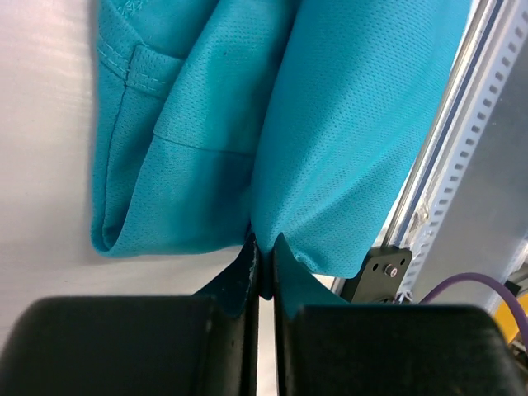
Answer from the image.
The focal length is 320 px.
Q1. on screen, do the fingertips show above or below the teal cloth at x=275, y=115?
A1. Below.

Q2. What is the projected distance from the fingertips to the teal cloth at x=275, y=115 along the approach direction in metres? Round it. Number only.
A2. 0.02

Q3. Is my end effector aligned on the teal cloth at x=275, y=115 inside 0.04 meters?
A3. No.

